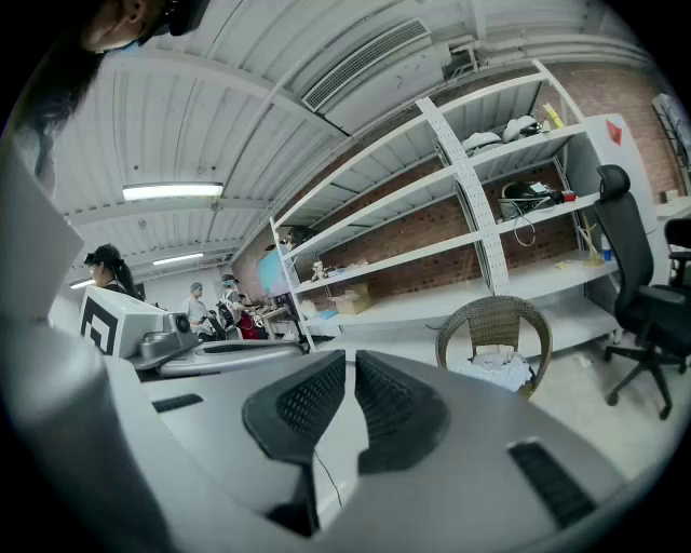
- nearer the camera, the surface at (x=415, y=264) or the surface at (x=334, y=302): the surface at (x=415, y=264)
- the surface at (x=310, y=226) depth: 2.4 m
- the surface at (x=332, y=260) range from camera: 2.3 m
